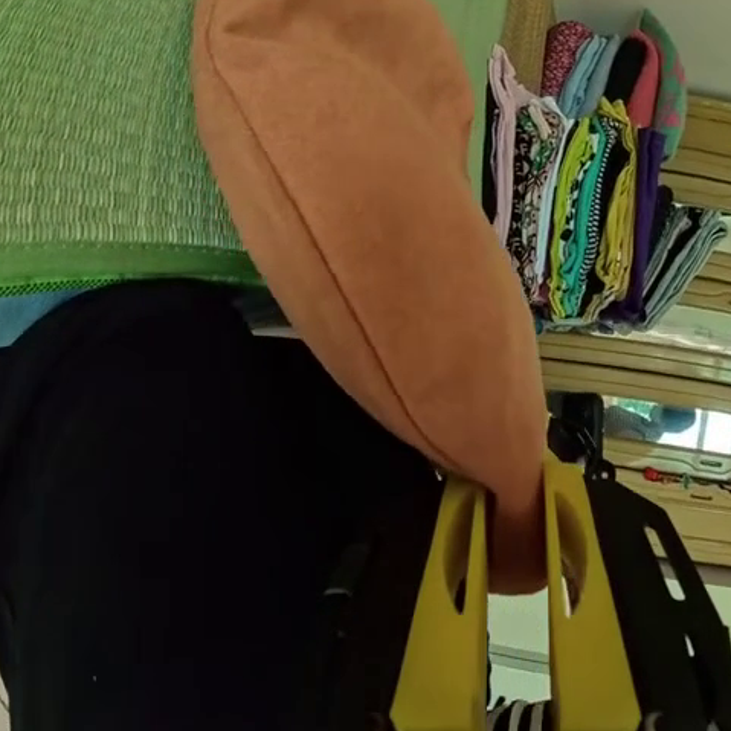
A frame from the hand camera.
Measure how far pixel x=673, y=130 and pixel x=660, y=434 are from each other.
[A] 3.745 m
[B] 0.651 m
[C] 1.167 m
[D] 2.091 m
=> C
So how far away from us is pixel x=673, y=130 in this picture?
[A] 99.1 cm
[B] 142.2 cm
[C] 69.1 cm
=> A
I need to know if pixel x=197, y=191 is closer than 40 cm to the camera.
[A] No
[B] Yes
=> B
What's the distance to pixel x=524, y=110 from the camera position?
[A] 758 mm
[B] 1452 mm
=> A
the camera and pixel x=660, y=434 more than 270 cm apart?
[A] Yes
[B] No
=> B
